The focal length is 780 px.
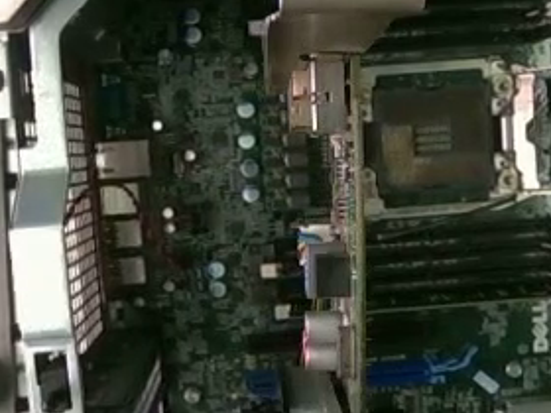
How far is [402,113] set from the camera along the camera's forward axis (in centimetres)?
38.1

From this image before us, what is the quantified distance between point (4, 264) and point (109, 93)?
0.108m

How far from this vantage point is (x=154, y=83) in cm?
38.1

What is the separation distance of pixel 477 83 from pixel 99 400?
231mm

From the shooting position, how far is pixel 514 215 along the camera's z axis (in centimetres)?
38.8

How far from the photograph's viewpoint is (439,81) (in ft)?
1.252

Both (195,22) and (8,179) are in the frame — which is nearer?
(195,22)

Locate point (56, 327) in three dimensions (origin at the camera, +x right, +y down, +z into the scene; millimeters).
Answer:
(-67, 37, 238)

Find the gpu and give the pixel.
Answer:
(337, 294)

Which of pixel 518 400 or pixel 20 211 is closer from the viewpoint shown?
pixel 20 211

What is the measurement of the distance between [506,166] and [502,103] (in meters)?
0.031

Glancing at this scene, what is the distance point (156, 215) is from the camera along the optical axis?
0.380 meters

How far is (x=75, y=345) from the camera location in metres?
0.241

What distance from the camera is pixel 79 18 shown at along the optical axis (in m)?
0.262

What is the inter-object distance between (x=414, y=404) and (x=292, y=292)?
8.9cm

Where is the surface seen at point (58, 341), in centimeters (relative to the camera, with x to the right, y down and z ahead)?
(-6.7, 4.2, 23.9)

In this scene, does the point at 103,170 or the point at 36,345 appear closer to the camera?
the point at 36,345

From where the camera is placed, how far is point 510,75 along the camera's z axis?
0.380m
